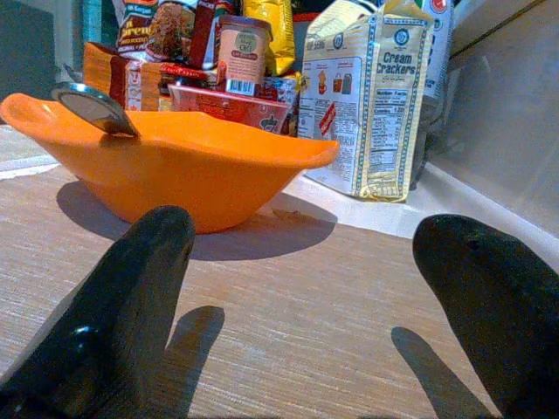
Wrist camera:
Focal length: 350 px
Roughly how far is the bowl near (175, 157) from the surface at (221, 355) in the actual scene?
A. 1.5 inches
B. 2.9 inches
B
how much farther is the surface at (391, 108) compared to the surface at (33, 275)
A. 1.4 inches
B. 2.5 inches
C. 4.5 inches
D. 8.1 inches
D
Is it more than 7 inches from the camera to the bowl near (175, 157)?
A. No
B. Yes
A
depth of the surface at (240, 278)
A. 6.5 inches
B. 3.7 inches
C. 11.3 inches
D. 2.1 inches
A
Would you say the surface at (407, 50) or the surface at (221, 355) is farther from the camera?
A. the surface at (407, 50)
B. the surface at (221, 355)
A
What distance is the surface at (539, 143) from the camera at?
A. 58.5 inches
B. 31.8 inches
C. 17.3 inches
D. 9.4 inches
D
